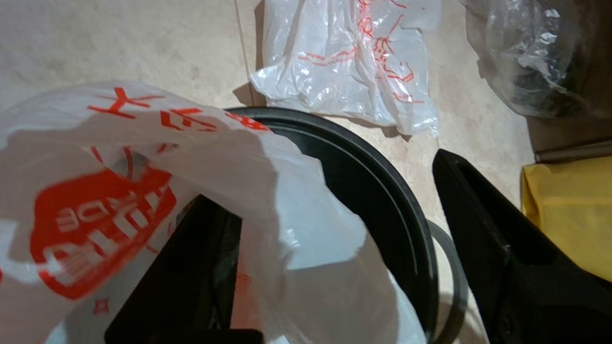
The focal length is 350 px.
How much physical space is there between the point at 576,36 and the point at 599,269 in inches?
14.89

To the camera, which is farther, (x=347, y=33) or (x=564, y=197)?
(x=564, y=197)

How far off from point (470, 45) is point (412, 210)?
1.695ft

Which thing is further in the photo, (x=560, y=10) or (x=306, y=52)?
(x=560, y=10)

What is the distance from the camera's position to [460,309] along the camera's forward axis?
0.571 meters

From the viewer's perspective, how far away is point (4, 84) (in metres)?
0.414

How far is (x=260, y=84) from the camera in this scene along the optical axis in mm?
405

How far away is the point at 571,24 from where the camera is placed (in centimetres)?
54.0

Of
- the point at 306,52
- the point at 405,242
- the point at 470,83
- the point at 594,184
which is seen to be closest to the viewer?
the point at 405,242

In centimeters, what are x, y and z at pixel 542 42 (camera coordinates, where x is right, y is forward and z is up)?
(36.1, 53.1, 19.7)

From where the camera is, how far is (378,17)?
46.2 centimetres

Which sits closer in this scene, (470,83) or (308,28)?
(308,28)

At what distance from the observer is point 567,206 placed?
0.558m

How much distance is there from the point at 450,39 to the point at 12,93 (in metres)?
0.654

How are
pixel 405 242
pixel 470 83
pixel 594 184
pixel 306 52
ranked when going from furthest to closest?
1. pixel 470 83
2. pixel 594 184
3. pixel 306 52
4. pixel 405 242

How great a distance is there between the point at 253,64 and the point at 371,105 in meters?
0.179

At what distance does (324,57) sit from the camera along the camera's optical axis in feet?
1.429

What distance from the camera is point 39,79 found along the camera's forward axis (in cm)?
42.6

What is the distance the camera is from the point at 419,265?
9.44 inches

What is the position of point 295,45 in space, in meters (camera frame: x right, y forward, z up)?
(-0.013, 0.421, 0.152)

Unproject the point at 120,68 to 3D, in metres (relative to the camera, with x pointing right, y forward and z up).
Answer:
(-0.241, 0.453, 0.135)

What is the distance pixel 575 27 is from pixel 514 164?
0.236 meters

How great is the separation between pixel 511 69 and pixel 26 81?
2.335 ft
